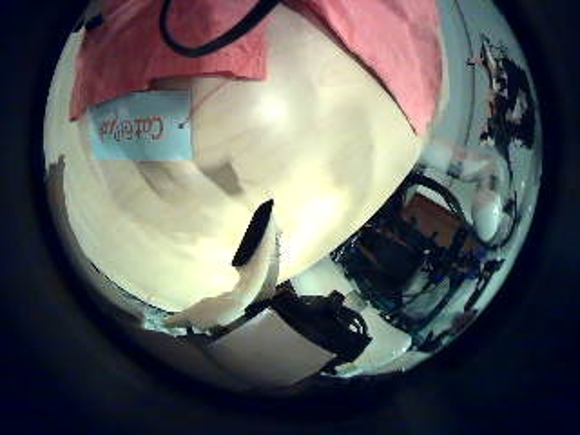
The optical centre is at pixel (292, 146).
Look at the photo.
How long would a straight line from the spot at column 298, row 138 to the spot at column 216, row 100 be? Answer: 0.058 meters
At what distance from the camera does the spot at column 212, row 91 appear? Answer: 0.065 meters
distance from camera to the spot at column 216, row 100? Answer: 0.067 meters
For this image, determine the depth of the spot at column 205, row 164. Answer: 0.075 meters
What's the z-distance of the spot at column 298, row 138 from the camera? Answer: 0.097 meters
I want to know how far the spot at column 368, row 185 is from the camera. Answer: 0.165 meters
